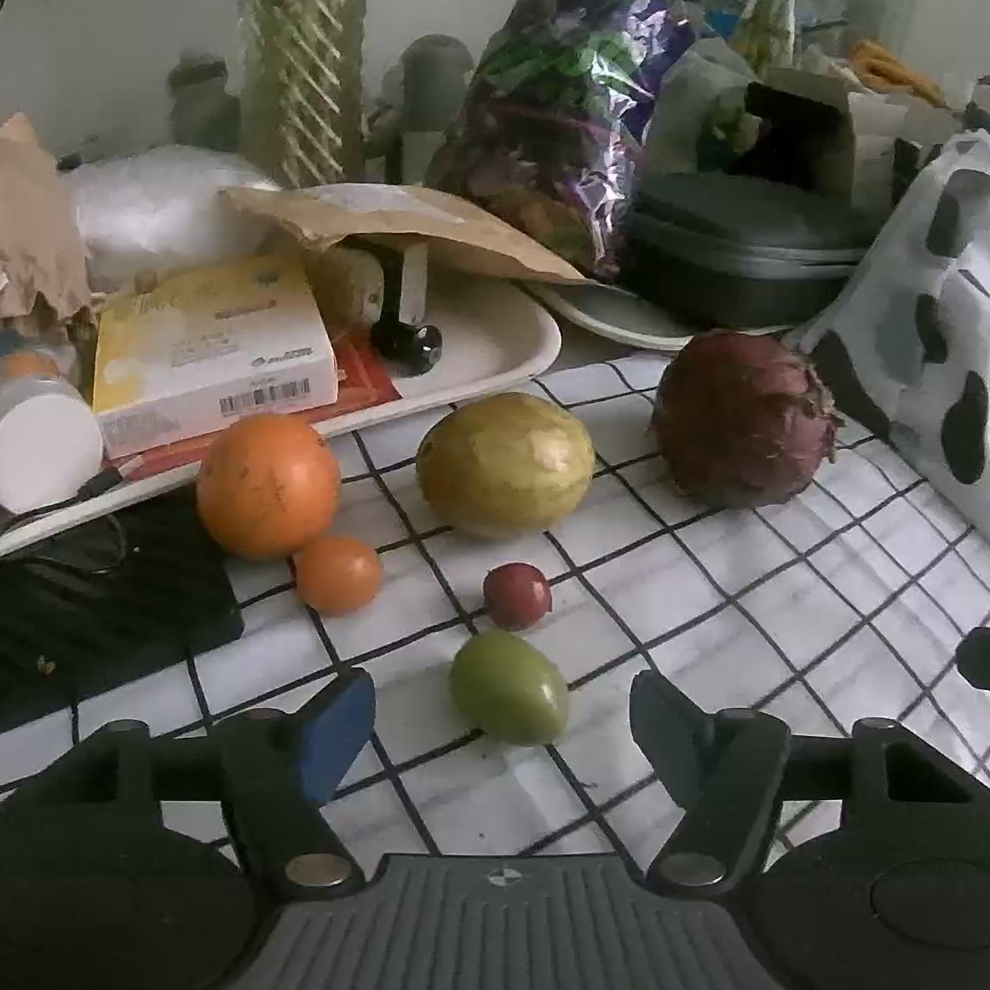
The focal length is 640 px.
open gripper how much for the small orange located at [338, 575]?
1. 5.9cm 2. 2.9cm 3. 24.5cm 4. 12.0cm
2
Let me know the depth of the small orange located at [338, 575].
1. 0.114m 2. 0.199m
2
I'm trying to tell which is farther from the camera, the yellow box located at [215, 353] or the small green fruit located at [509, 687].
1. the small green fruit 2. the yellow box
2
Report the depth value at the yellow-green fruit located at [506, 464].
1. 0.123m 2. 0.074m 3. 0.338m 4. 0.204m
4
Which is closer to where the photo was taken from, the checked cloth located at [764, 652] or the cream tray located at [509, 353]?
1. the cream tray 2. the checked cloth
2
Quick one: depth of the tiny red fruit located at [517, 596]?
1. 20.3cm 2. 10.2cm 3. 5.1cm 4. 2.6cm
1
